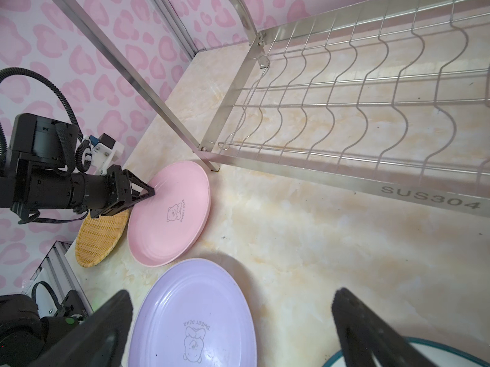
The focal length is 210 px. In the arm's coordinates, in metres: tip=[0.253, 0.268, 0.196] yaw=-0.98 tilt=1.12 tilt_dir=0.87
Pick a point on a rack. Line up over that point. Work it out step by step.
Rack: pixel (427, 198)
Going straight down, the gripper lands at: (310, 316)
Gap right in the image ≈ 0.133 m
Gap up in the image ≈ 0.083 m
Image right, in the arm's axes = (cos(yaw), sin(yaw)) = (cos(-0.98), sin(-0.98)) = (0.557, -0.830)
Image up, in the arm's axes = (-sin(yaw), cos(yaw)) = (0.830, 0.557)
Move = gap right × image right + gap up × image up = 0.133 × (0.557, -0.830) + 0.083 × (0.830, 0.557) = (0.143, -0.064) m
Target = tip + move = (0.253, 0.268) + (0.143, -0.064) = (0.396, 0.204) m
Length of the move = √(0.143² + (-0.064)²) = 0.157 m
Lined up before the move (within 0.02 m)? 0.157 ≥ 0.02, so no
